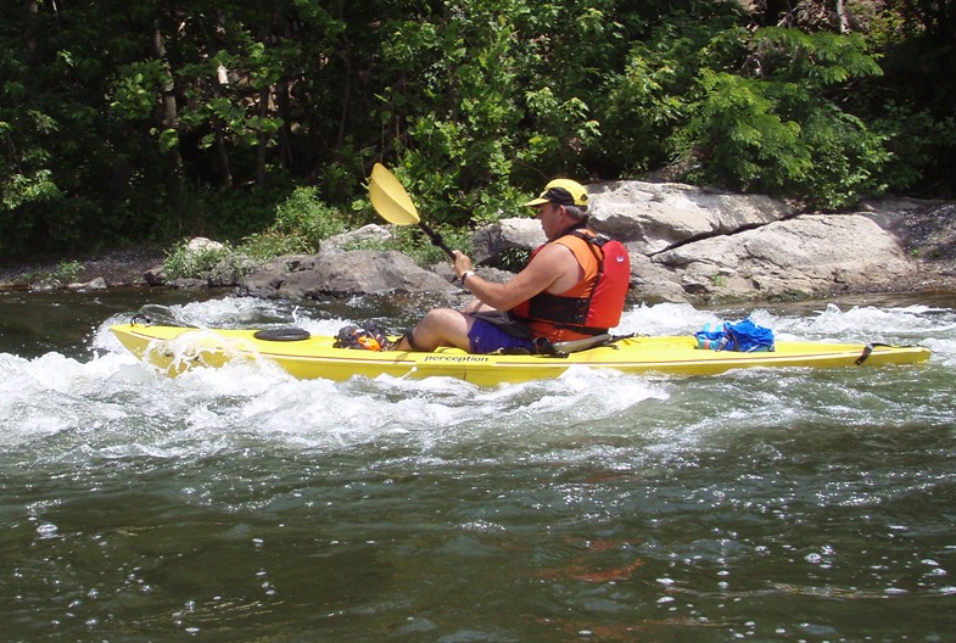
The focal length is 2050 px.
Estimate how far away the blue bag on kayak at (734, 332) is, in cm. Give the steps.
Opposite edges: (694, 334), (773, 334)
Real span ≈ 39.4 cm
Span in the image = 773 - 694 = 79 px
Distance from the camera = focal length · real span / span in the image = 2050 · 39.4 / 79 = 1022.4 cm
